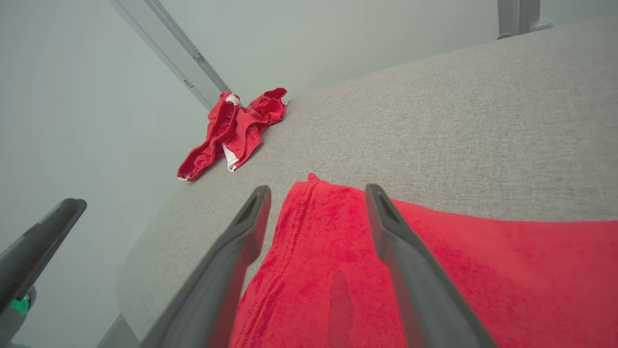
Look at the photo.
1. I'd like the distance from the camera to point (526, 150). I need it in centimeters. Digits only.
16.5
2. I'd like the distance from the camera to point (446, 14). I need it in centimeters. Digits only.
41.4
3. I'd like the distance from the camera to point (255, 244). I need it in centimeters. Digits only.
8.3
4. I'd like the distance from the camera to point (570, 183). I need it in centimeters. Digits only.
13.9
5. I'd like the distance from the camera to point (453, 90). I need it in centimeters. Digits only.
24.3
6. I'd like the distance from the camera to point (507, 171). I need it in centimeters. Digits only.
16.3
